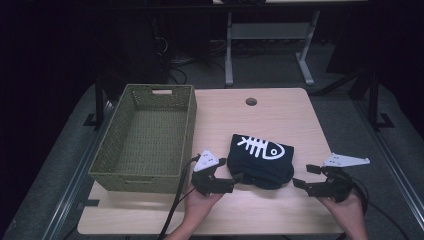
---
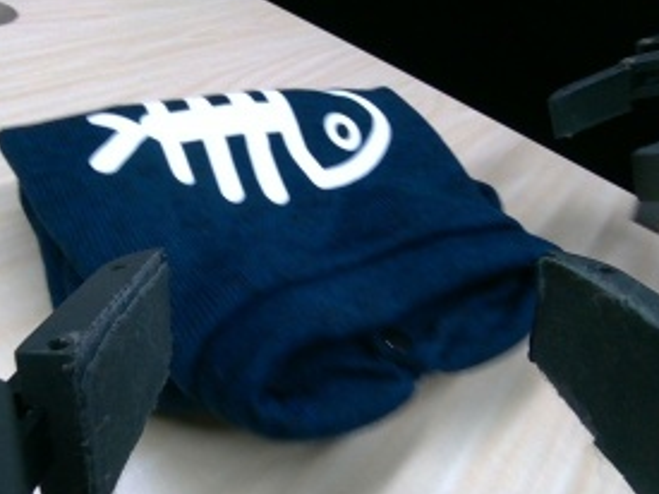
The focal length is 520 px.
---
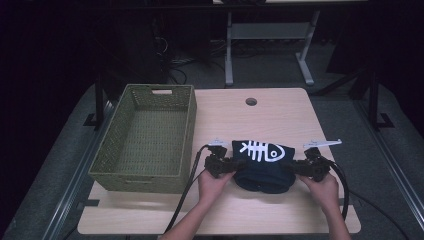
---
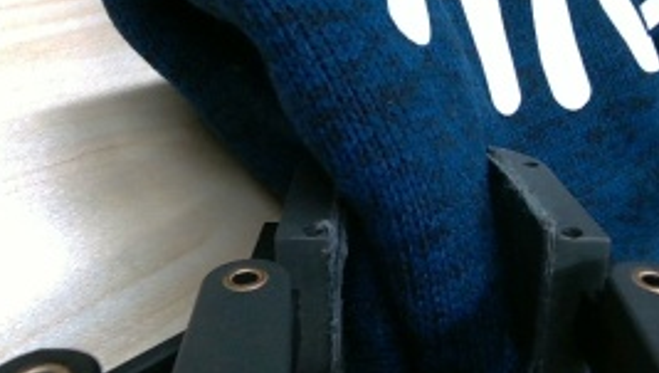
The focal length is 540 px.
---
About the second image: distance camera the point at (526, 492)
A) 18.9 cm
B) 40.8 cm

A

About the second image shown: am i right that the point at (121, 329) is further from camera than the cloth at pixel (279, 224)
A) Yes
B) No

B

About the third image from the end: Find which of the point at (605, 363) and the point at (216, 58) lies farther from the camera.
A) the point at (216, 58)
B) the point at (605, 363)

A

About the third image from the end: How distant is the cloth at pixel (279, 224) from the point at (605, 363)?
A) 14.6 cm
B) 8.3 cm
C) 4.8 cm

A

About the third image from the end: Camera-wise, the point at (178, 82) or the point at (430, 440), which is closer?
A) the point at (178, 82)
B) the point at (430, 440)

B

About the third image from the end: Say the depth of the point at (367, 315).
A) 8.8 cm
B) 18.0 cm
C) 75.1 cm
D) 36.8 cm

B

